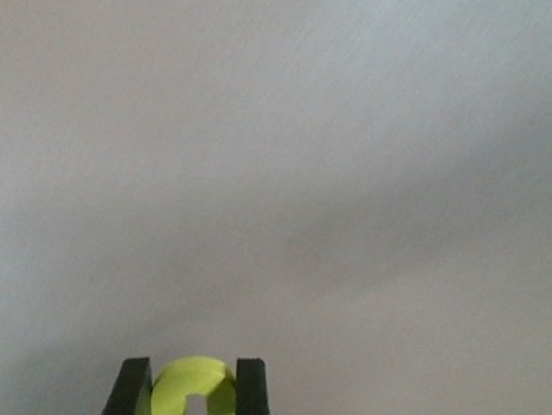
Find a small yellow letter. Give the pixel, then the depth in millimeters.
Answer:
[192, 379], 157 millimeters

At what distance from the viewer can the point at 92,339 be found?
246 millimetres

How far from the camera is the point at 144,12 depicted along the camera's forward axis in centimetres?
23.0

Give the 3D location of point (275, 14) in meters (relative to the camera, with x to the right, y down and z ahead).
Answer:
(0.000, -0.077, 0.232)

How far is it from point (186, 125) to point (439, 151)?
0.335 ft

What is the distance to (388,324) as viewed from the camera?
0.248 meters

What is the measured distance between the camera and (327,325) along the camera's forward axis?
0.248 meters

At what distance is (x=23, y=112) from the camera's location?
0.767 ft

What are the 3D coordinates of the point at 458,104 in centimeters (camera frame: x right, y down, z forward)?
(7.2, -4.1, 23.8)

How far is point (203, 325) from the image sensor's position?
0.809ft

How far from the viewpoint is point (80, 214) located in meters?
0.240

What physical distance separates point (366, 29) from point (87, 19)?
11.2 centimetres

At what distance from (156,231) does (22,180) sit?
0.060 meters

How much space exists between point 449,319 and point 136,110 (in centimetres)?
15.3

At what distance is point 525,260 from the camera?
9.70 inches
